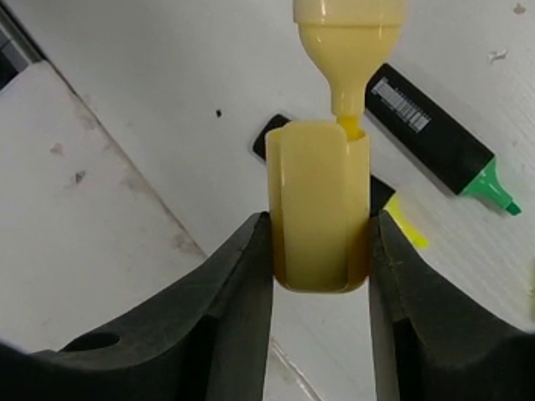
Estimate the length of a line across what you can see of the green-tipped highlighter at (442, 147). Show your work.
Real span ~ 2.7 cm
Endpoints: (425, 166), (462, 127)
Span in pixels = sqrt((462 - 425)**2 + (166 - 127)**2) = 54 px
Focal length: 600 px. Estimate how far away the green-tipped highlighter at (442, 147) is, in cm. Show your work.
Depth = focal length * real span / span in pixels = 600 * 2.7 / 54 = 30.0 cm
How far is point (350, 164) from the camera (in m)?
0.14
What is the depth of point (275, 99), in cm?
31.7
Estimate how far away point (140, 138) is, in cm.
32.2
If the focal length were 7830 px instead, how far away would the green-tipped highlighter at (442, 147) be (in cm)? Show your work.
Depth = focal length * real span / span in pixels = 7830 * 2.7 / 54 = 391.5 cm
